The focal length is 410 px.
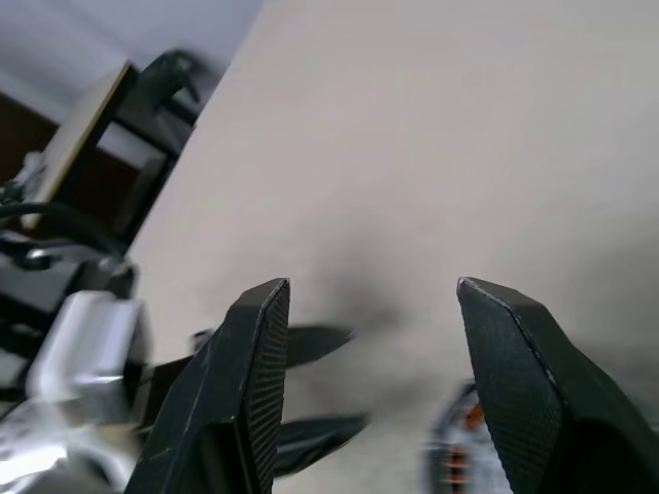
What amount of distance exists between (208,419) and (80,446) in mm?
155

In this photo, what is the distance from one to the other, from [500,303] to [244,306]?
0.164 ft

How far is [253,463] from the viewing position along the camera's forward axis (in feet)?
0.206

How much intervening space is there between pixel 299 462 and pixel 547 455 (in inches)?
4.36

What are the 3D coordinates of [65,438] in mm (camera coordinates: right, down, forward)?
(-109, 81, 171)

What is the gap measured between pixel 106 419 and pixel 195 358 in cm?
13.0

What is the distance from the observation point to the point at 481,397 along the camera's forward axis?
86 mm

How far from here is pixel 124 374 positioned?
0.538ft

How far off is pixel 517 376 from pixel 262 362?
0.147ft

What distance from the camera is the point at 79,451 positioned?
0.173 meters

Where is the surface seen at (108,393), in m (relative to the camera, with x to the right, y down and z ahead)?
(-0.086, 0.058, 0.162)

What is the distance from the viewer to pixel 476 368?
9.0 centimetres

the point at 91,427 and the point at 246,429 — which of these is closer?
the point at 246,429

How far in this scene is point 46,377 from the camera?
0.505ft

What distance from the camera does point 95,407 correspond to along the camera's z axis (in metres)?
0.164

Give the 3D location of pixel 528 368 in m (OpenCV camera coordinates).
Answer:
(0.035, 0.020, 0.068)

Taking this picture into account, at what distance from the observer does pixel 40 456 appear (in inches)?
6.89

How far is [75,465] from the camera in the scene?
0.175m

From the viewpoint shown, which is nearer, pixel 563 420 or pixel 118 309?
pixel 563 420

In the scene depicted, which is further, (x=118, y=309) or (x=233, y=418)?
(x=118, y=309)
